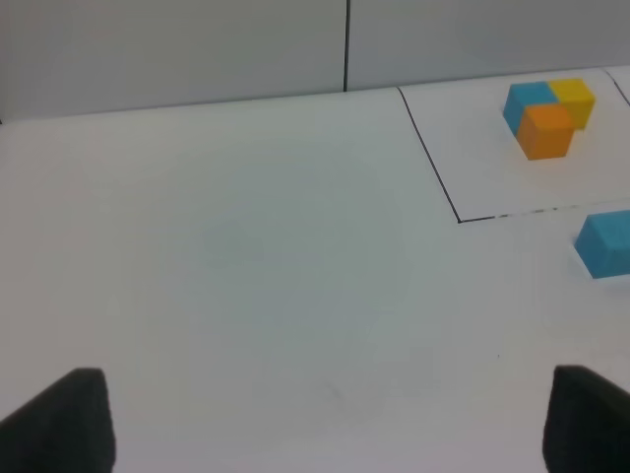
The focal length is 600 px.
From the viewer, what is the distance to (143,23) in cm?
60.8

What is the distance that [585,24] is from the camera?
26.70 inches

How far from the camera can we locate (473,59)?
693mm

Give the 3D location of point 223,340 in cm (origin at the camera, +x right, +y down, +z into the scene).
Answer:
(-7.7, 8.0, 47.9)

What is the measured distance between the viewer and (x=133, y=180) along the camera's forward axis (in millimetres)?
603

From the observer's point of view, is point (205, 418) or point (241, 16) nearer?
point (205, 418)

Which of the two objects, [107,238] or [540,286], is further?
[107,238]

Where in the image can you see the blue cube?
[605,243]

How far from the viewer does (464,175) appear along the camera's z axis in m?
0.60

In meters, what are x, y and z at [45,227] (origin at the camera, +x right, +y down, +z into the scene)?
(-0.257, -0.012, 0.564)

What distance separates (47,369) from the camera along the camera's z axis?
467 mm

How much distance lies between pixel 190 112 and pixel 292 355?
33.4 cm

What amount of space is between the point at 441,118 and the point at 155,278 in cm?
35.1

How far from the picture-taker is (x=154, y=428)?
43.3 cm

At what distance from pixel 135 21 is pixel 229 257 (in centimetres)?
26.8

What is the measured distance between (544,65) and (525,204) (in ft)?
0.78

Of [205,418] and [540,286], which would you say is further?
[540,286]

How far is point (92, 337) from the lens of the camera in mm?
484
